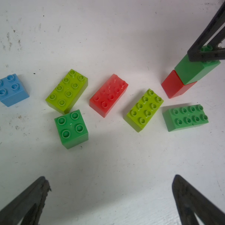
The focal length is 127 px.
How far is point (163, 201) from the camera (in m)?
0.170
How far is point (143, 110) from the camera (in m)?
0.196
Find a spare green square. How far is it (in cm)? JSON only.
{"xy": [72, 128], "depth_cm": 14.9}
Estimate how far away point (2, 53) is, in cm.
21.8
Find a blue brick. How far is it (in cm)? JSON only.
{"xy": [10, 89], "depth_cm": 17.6}
